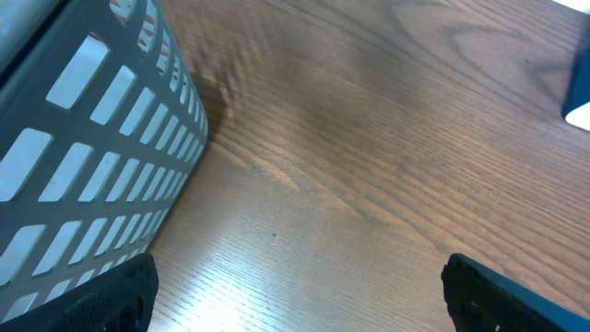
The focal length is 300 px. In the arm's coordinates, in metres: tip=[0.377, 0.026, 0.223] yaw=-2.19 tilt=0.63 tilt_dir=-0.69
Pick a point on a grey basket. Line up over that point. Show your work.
Grey basket: at (103, 120)
Where the gripper would land: (283, 234)
Gap right in the picture ~ -0.080 m
Gap up in the picture ~ 0.056 m
Picture right, in the arm's axes = (cos(yaw), sin(yaw)) = (cos(-2.19), sin(-2.19)) = (-0.580, -0.814)
Picture up, in the arm's axes = (-sin(yaw), cos(yaw)) = (0.814, -0.580)
Move = gap right * picture right + gap up * picture up = -0.080 * (-0.580, -0.814) + 0.056 * (0.814, -0.580) = (0.092, 0.033) m
Goal = tip + move = (0.377, 0.026) + (0.092, 0.033) = (0.469, 0.059) m
Length of the move = sqrt(0.092**2 + 0.033**2) = 0.098 m
Lined up before moving (within 0.02 m)? 0.098 >= 0.02, so no
